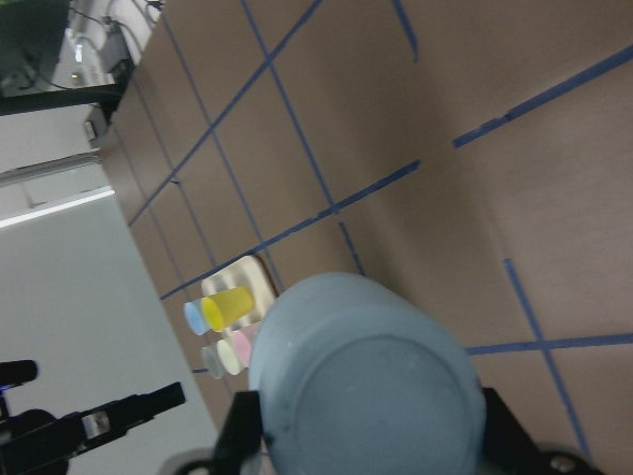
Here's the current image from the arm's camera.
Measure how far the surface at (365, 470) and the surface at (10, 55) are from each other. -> Around 1277 mm.
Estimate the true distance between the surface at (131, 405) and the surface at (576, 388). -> About 445 mm apart.
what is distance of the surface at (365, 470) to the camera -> Looks like 128 mm.
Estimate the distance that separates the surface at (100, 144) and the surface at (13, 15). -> About 497 mm, straight-line.
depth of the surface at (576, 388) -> The surface at (576, 388) sits about 529 mm away.
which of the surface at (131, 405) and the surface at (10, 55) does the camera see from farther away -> The surface at (10, 55).
